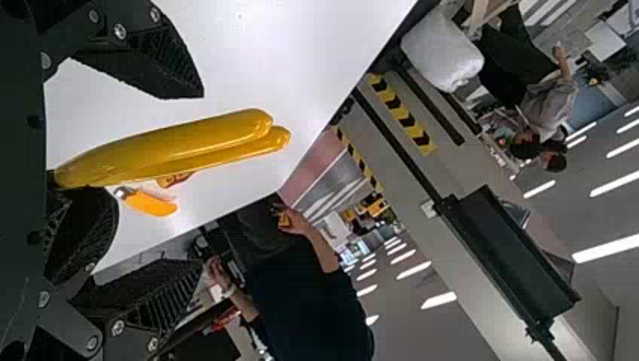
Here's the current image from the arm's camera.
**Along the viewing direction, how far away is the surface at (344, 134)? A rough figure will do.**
Along the camera's viewing axis, the surface at (344, 134) is 121 inches out.

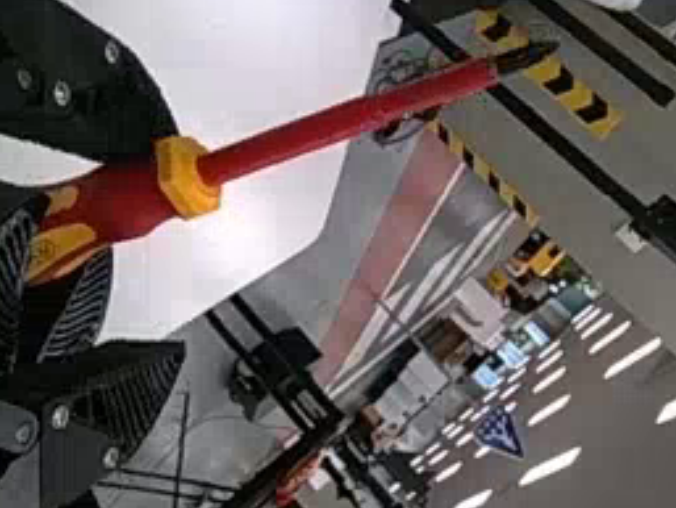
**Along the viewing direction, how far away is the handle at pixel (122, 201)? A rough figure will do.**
Along the camera's viewing axis, the handle at pixel (122, 201) is 7 inches out.

